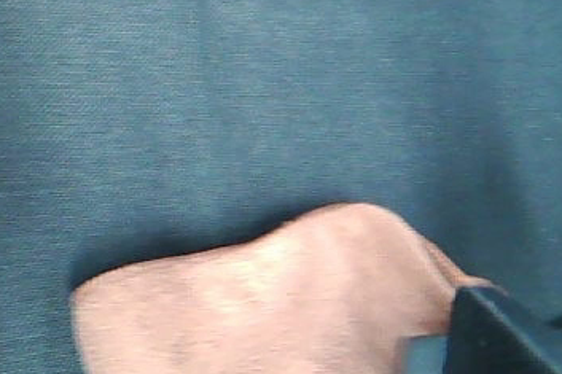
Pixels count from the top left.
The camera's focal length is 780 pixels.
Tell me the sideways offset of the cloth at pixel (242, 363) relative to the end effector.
Right 1.2 cm.

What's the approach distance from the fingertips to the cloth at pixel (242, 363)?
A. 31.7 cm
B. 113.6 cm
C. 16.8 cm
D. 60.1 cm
C

